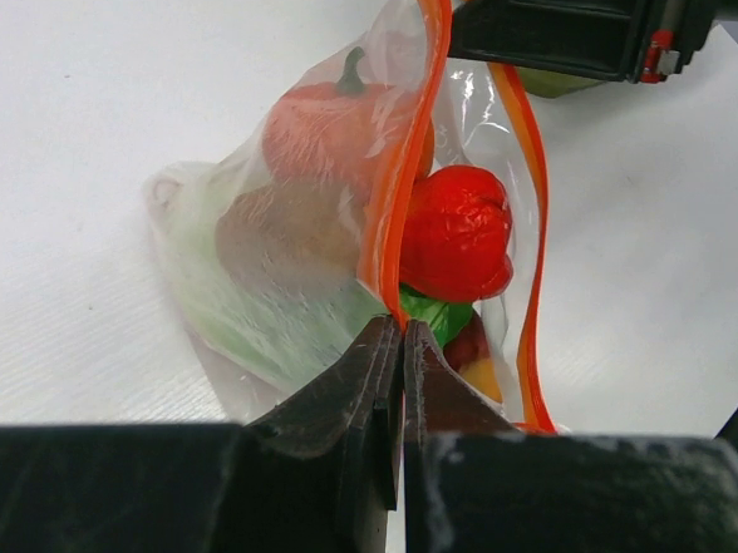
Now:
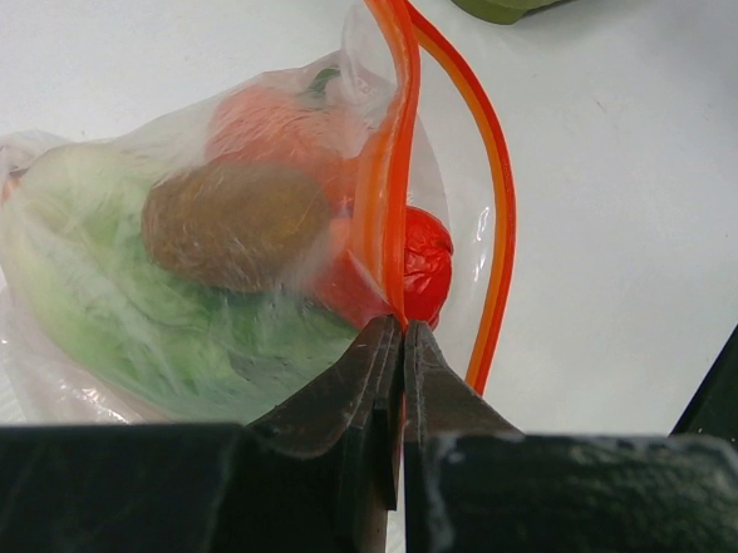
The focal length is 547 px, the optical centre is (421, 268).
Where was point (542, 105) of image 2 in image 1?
[576, 176]
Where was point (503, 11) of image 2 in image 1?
[545, 87]
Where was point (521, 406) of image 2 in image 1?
hidden
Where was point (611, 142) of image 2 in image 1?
[638, 215]
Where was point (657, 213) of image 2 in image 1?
[674, 287]
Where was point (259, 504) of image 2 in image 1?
on the gripper
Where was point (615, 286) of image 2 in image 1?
[627, 352]
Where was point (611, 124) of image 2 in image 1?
[639, 199]
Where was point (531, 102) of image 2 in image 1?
[566, 172]
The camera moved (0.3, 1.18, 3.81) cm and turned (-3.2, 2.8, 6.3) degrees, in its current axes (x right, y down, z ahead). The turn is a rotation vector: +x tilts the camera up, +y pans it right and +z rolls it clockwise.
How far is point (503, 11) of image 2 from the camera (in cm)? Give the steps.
Match in image 1: (545, 87)
Lens distortion: small
Without the rotation = (545, 87) rotated by (3.2, -2.8, -6.3) degrees = (497, 43)
Parallax in y = 43 − 11 = 32 px
Pixels from centre = 43 − 268 = -225 px
Depth = (focal length × move down − pixels from centre × move ahead) ÷ parallax = (547 × 1.18 − (-225) × 3.81) ÷ 32 = (645.46 − (-857.25)) ÷ 32 = 1502.71 ÷ 32 = 47.0 cm
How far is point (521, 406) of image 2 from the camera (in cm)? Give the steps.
Match in image 1: hidden, so can't triangulate
Estimated depth ≈ 36.2 cm
